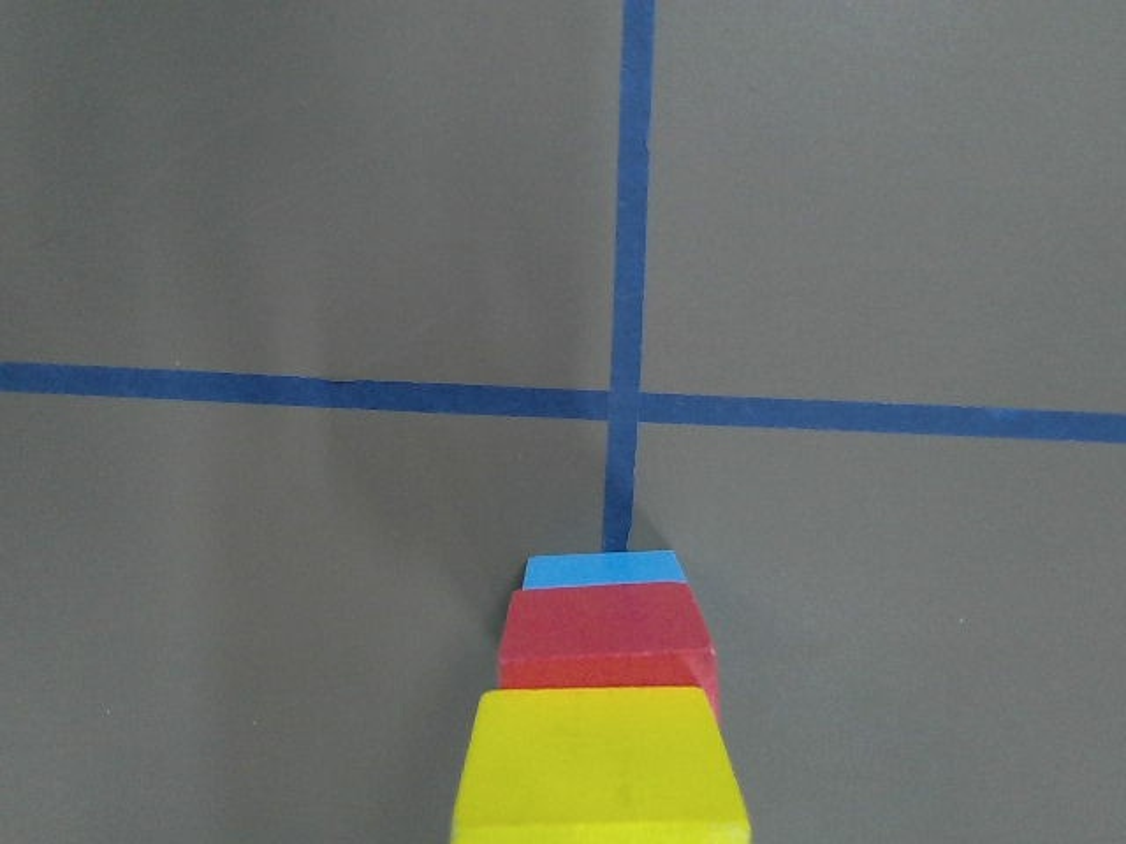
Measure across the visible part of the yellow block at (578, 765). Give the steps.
Real size ≈ 5.2 cm
Endpoints: (465, 765), (729, 765)
Apparent size = 729 − 465 = 264 px
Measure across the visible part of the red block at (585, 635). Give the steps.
Real size ≈ 5.4 cm
Endpoints: (506, 625), (712, 651)
Apparent size = √((712 − 506)² + (651 − 625)²) = 208 px
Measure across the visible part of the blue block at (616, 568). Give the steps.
Real size ≈ 5.0 cm
Endpoints: (526, 572), (679, 566)
Apparent size = √((679 − 526)² + (572 − 566)²) = 153 px
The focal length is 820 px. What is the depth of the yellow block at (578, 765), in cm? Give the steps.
Depth = focal length × real size / apparent size = 820 × 5.2 / 264 = 16.2 cm
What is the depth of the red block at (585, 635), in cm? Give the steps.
Depth = focal length × real size / apparent size = 820 × 5.4 / 208 = 21.3 cm
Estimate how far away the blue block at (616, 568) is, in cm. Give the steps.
Depth = focal length × real size / apparent size = 820 × 5.0 / 153 = 26.8 cm
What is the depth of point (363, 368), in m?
0.272
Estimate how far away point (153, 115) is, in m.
0.261
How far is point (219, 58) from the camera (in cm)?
25.9
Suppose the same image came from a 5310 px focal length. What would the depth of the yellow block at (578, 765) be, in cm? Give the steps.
Depth = focal length × real size / apparent size = 5310 × 5.2 / 264 = 104.6 cm
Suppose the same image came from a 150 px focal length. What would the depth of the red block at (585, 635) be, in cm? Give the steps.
Depth = focal length × real size / apparent size = 150 × 5.4 / 208 = 3.9 cm
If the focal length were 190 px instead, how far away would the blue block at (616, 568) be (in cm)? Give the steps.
Depth = focal length × real size / apparent size = 190 × 5.0 / 153 = 6.2 cm
